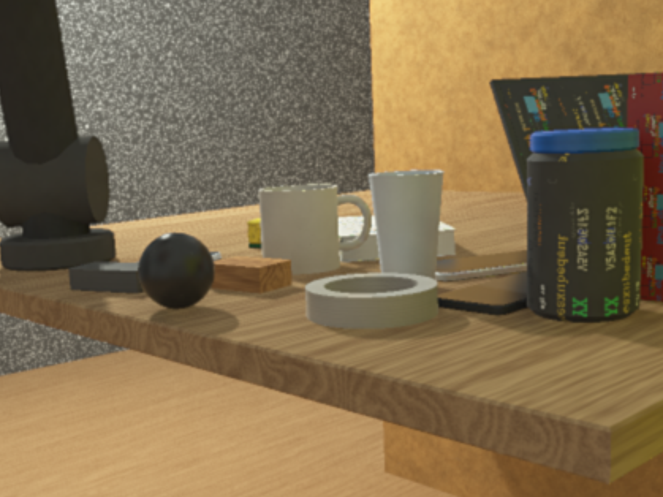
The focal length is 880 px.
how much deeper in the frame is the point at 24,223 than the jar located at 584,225 0.41 m
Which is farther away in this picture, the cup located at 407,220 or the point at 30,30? the point at 30,30
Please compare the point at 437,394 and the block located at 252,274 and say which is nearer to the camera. the point at 437,394
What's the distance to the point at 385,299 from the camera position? 0.66 m
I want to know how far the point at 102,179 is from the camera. 1.08 m
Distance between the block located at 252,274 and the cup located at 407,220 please 0.15 m
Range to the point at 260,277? 0.82 m
